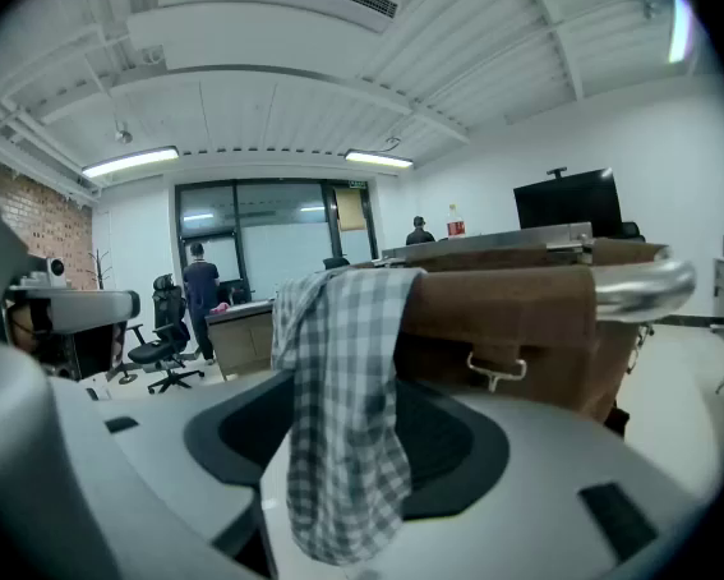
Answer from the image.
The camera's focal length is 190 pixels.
The scene depth at the point at (498, 188) is 2.40 m.
The scene depth at the point at (261, 231) is 2.87 m.
The scene depth at the point at (261, 285) is 2.93 m.
The scene depth at the point at (324, 230) is 3.46 m.
The scene depth at the point at (230, 331) is 1.62 m.
The scene depth at the point at (473, 263) is 0.33 m.
In camera coordinates, the point at (438, 201) has a depth of 3.32 m.
